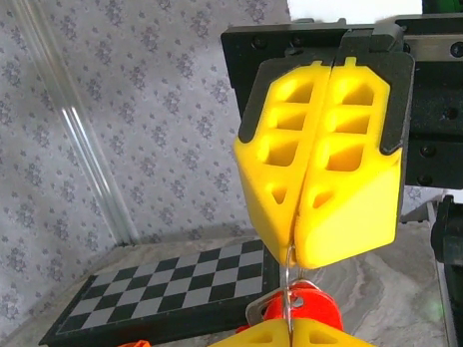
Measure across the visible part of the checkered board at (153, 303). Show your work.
Physical span ≈ 35.8 cm
Opposite edges: (53, 325), (278, 277)
Span in the image = √((278 − 53)² + (325 − 277)²) = 230 px
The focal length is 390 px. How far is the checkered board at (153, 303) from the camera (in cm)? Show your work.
Depth = focal length × physical span / span in the image = 390 × 35.8 / 230 = 60.7 cm
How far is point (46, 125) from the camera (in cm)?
83.4
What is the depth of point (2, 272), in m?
0.710
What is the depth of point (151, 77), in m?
0.815
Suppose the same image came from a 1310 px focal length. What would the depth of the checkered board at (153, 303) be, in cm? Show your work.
Depth = focal length × physical span / span in the image = 1310 × 35.8 / 230 = 203.9 cm
